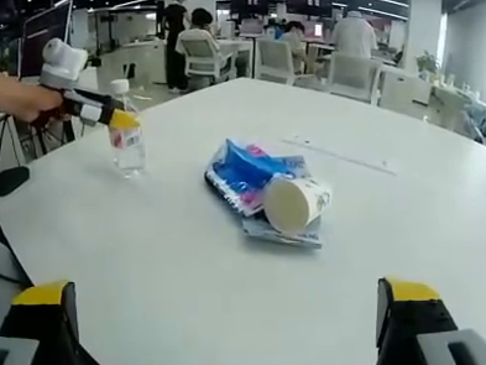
Query: To widen the gap between the bottle near column 125, row 140 and the cup by moving only the bottle near column 125, row 140, should it be shoved left or right in the image?
(1) right (2) left
Result: (2)
Query: Which of the bottle near column 125, row 140 or the cup leaves more empty space between itself and the bottom of the image?
(1) the bottle (2) the cup
Result: (1)
Query: If the arm picks up objects in order from the right of the image to the left, which does it grab first, the cup or the bottle near column 125, row 140?
(1) the bottle (2) the cup
Result: (2)
